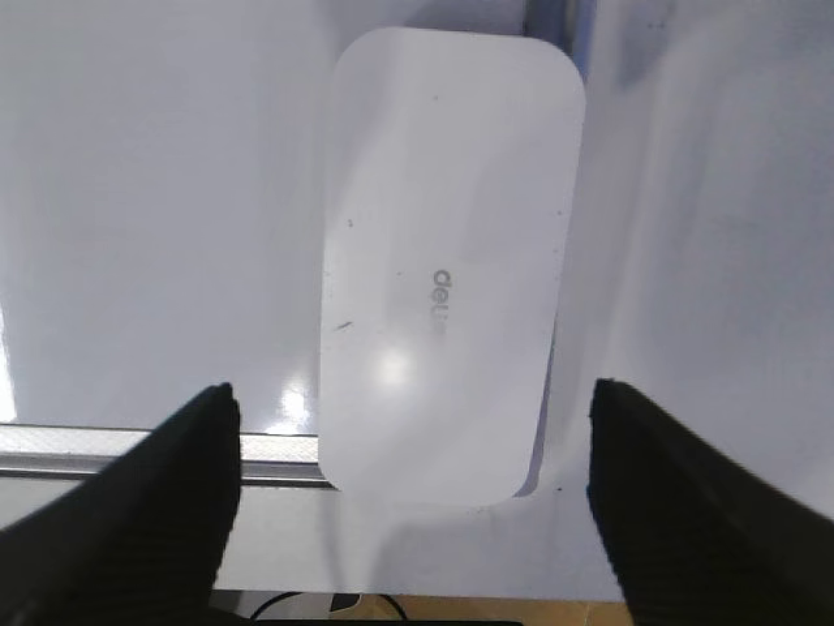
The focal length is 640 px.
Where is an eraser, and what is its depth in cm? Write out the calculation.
Location: (450, 261)
Opposite edges: (436, 507), (461, 32)
Size in the image = sqrt((461 - 436)**2 + (507 - 32)**2) = 476 px
Real size ~ 13.3 cm
Depth = focal length * real size / size in the image = 640 * 13.3 / 476 = 17.9 cm
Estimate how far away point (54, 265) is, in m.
0.20
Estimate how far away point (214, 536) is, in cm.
10.5
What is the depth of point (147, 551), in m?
0.08
